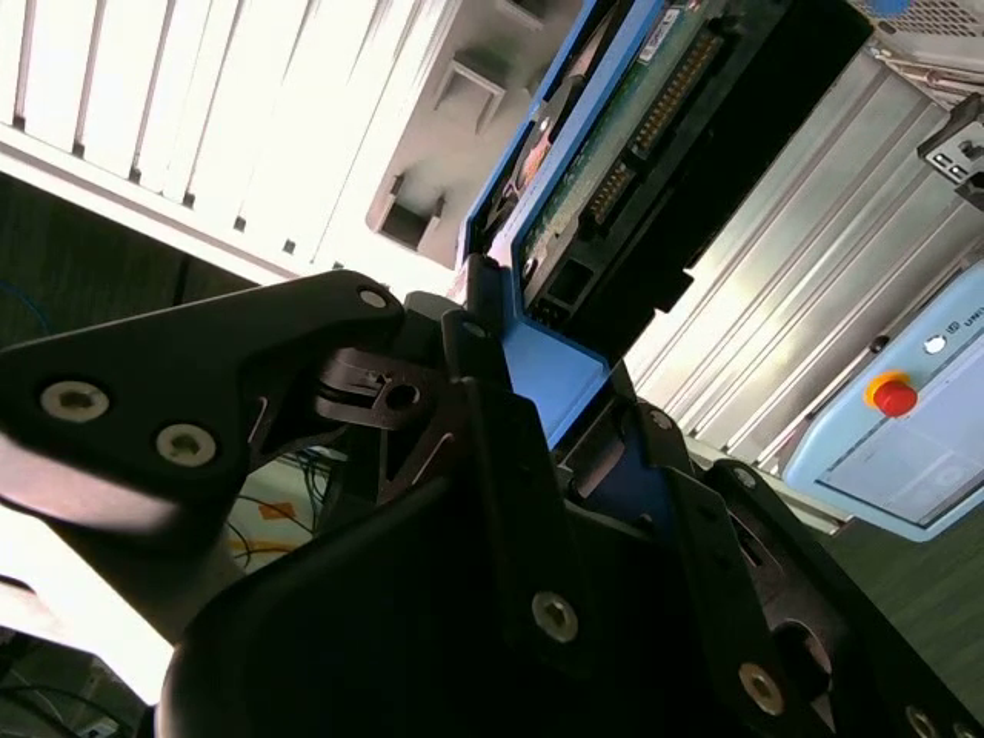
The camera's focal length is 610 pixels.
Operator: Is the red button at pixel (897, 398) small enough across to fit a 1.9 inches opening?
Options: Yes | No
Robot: Yes
